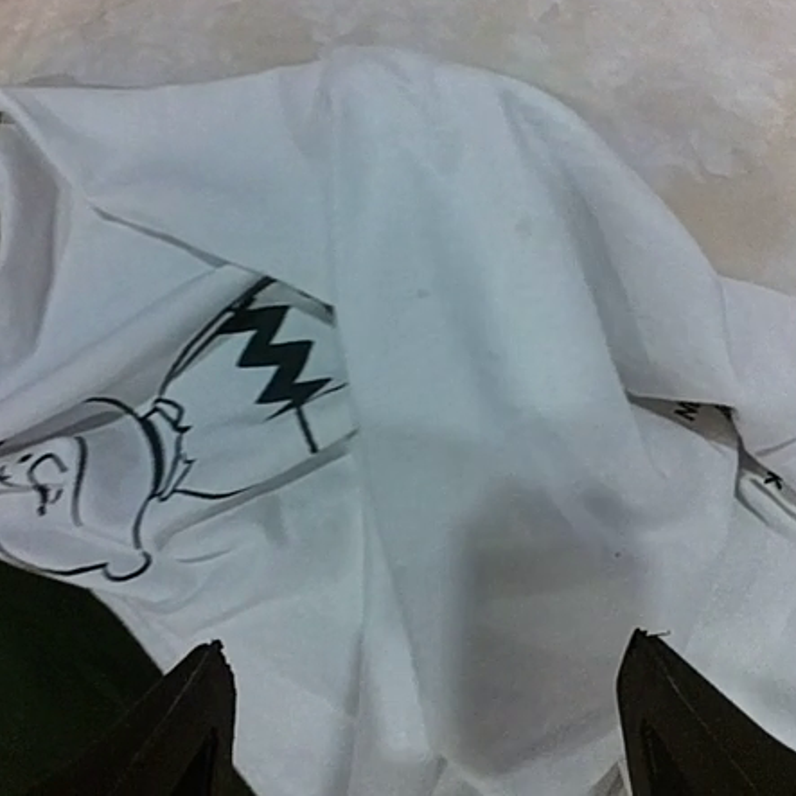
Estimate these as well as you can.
How far ahead of the fingertips is the white cloth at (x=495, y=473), measured along the gripper's pointing direction?
Answer: 0.06 metres in the pointing direction.
Would a move to the left bring the gripper in line with the white cloth? Write 1 for yes and 0 for no.
Answer: 0
